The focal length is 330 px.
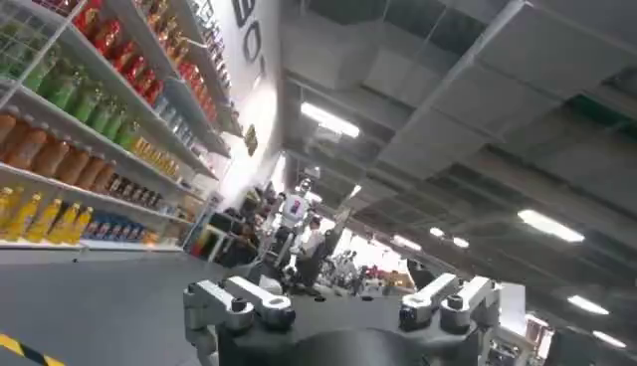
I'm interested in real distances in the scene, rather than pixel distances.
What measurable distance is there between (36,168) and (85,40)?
0.671m

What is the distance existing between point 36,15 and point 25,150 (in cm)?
57.0

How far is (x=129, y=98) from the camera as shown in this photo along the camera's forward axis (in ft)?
6.275

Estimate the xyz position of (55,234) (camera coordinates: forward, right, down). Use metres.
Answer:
(1.889, -1.550, 0.259)

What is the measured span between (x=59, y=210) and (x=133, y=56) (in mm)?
982

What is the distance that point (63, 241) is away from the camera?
1.974 meters

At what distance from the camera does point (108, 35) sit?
155.4cm

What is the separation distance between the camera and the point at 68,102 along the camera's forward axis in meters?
1.538

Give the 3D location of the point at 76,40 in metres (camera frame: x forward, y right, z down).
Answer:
(1.359, -1.028, -0.622)

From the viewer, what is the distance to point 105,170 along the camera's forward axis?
2.073 meters

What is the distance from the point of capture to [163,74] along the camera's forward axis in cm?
217.7

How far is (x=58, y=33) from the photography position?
1.245m

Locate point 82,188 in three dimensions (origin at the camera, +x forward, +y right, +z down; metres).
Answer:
(1.882, -1.387, -0.006)

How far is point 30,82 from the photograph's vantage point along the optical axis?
130.8cm

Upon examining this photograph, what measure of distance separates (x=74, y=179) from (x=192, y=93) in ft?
3.447

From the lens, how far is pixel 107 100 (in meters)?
1.832

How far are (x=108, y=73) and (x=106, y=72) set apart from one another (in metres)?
0.013

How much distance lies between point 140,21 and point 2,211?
3.606ft
